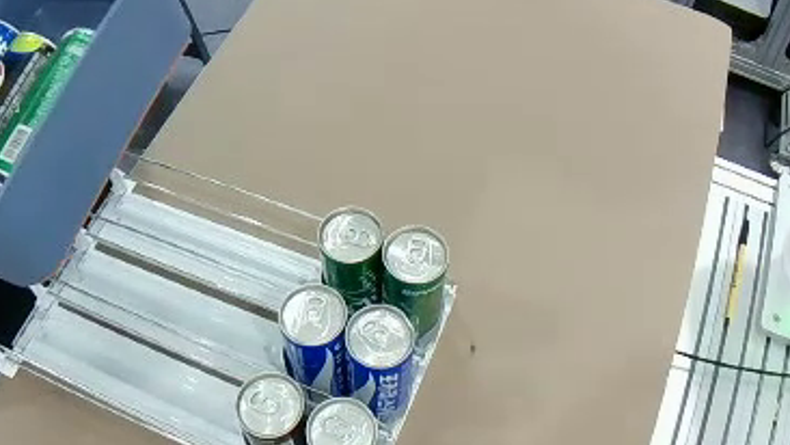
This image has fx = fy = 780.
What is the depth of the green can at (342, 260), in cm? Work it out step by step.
Physical size: about 4.6 cm
Edge pixels: (322, 260), (380, 260)
Size in pixels = 380 - 322 = 58 px
Depth = focal length * physical size / size in pixels = 780 * 4.6 / 58 = 61.9 cm
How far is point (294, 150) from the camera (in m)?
0.827
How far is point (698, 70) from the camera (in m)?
0.866
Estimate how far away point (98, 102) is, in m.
0.560
